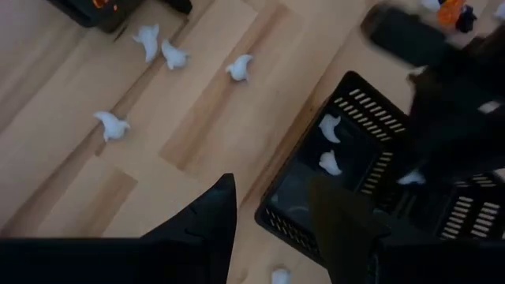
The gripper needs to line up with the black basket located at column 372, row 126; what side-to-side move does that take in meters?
0.114 m to the right

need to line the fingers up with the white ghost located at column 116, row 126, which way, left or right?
left

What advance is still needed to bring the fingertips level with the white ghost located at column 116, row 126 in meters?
0.122 m

